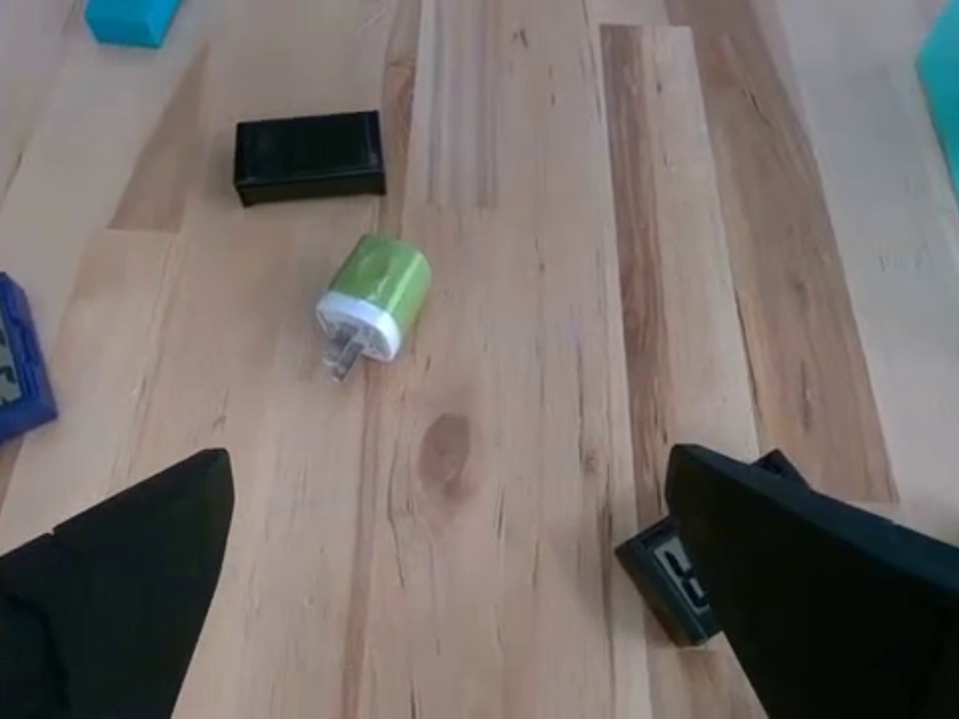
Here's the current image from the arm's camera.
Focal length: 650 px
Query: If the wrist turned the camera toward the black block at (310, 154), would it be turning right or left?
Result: left
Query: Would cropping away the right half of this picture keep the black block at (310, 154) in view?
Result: yes
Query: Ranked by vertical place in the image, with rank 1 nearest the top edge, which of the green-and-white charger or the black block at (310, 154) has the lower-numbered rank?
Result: the black block
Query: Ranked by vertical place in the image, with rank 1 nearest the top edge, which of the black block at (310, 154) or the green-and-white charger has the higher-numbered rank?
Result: the green-and-white charger
